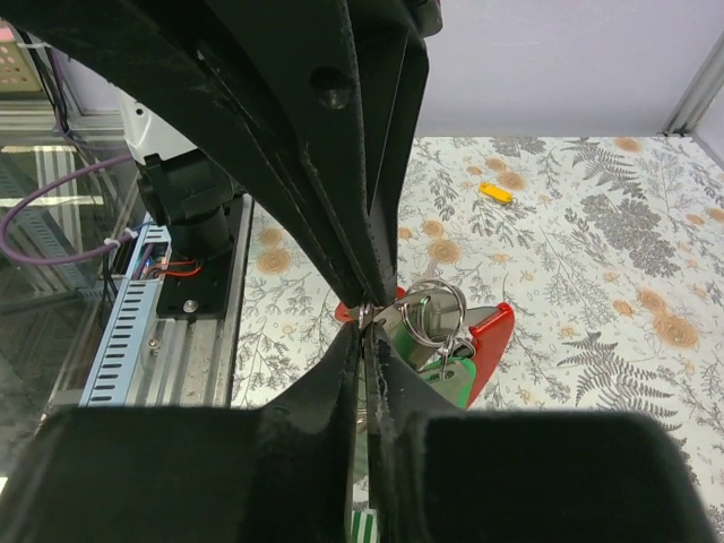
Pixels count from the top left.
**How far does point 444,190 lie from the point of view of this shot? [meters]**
0.608 m

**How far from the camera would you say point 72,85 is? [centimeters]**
65.6 cm

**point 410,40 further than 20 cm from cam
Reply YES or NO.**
NO

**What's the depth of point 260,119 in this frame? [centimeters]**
9.1 cm

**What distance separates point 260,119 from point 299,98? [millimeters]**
11 mm

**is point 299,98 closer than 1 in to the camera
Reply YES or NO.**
NO

